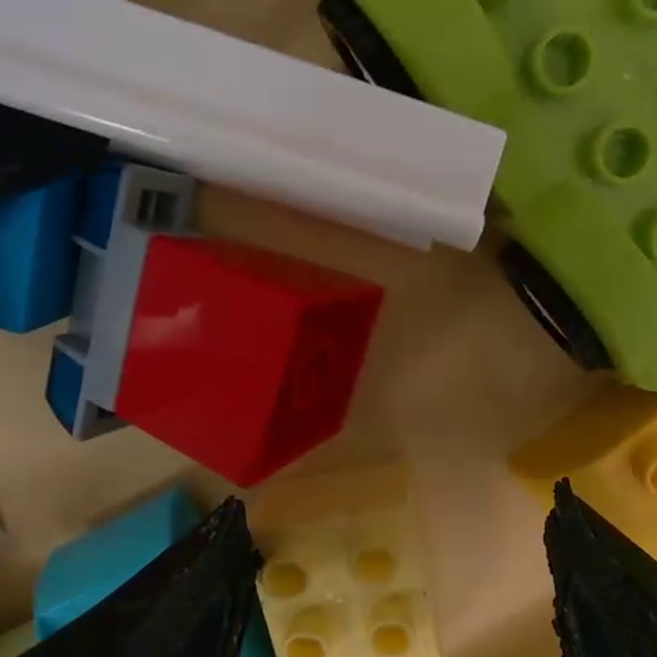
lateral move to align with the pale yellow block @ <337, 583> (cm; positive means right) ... -1.0
